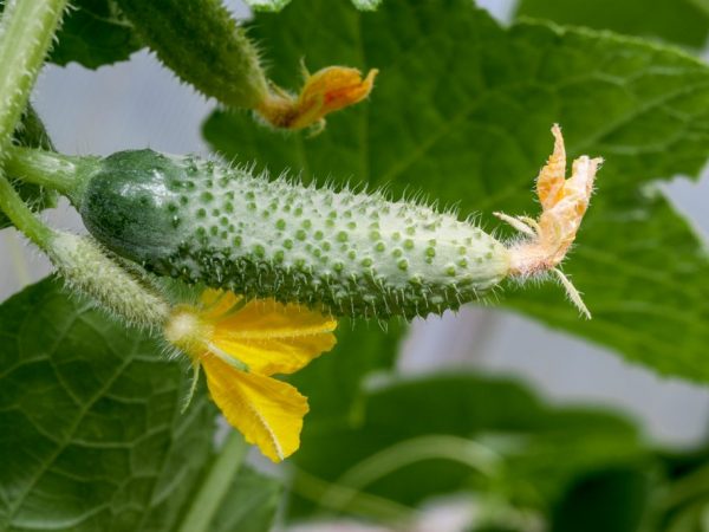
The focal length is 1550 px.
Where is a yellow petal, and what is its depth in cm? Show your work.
Position in the image: (268, 333)
Endpoints: (202, 318), (335, 343)
Apparent span = sqrt((335 - 202)^2 + (343 - 318)^2) = 135 px
Actual span ≈ 2.5 cm
Distance from the camera = focal length * actual span / apparent span = 1550 * 2.5 / 135 = 28.7 cm
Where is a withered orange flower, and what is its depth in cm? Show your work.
Position in the image: (554, 216)
Endpoints: (540, 271), (557, 124)
Apparent span = sqrt((557 - 540)^2 + (271 - 124)^2) = 148 px
Actual span ≈ 2.6 cm
Distance from the camera = focal length * actual span / apparent span = 1550 * 2.6 / 148 = 27.2 cm
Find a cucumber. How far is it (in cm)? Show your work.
Position in the image: (285, 239)
Endpoints: (72, 196), (501, 278)
Apparent span = sqrt((501 - 72)^2 + (278 - 196)^2) = 437 px
Actual span ≈ 7.8 cm
Distance from the camera = focal length * actual span / apparent span = 1550 * 7.8 / 437 = 27.7 cm
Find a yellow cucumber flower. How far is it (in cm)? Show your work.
Position in the image: (253, 361)
Endpoints: (207, 290), (299, 443)
Apparent span = sqrt((299 - 207)^2 + (443 - 290)^2) = 179 px
Actual span ≈ 3.3 cm
Distance from the camera = focal length * actual span / apparent span = 1550 * 3.3 / 179 = 28.6 cm
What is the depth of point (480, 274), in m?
0.271
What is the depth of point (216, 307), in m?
0.291
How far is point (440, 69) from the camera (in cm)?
39.9
